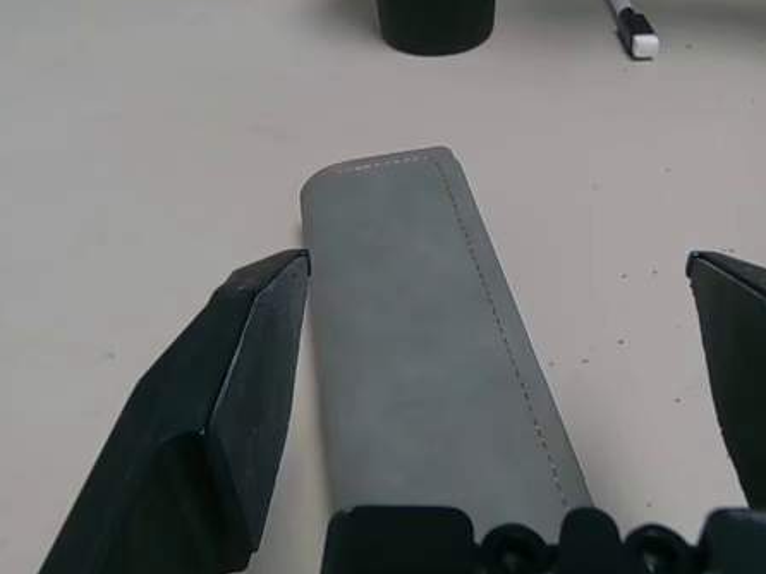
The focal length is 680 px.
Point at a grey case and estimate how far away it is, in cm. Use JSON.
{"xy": [438, 404], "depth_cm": 16.5}
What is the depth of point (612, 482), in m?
0.173
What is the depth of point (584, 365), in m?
0.200
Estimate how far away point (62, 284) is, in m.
0.235
